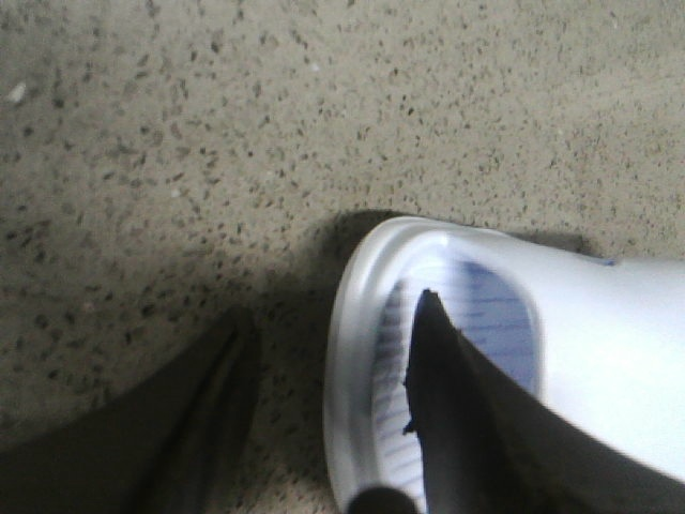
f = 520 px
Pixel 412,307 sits 6 in from the camera.
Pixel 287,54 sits 6 in from the camera.
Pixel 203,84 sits 5 in from the camera.
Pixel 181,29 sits 5 in from the camera.
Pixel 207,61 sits 5 in from the camera.
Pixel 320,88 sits 6 in from the camera.
